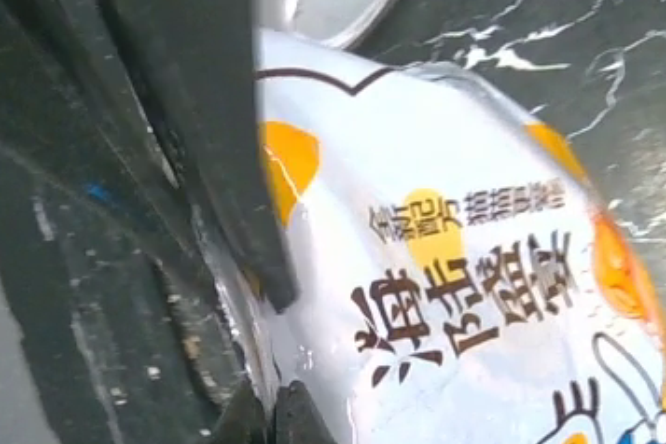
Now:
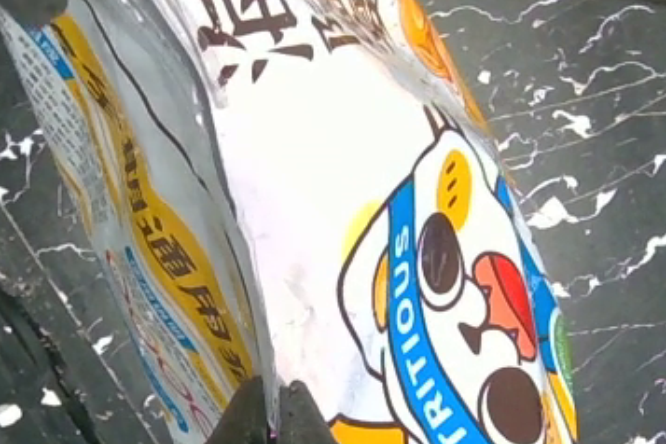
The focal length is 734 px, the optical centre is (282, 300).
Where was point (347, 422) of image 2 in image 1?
out of view
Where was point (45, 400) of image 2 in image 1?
out of view
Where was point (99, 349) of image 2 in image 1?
out of view
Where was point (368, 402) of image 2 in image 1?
out of view
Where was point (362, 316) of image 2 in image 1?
out of view
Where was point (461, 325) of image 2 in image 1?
out of view
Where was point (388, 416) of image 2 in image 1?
out of view
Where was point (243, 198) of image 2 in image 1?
out of view
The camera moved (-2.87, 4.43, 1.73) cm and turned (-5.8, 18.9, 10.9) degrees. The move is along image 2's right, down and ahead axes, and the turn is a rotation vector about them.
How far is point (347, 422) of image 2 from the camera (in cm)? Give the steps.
Match in image 1: out of view, so can't triangulate
Estimated depth ≈ 16.3 cm
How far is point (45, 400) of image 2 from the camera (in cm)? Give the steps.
Match in image 1: out of view, so can't triangulate
Estimated depth ≈ 42.8 cm
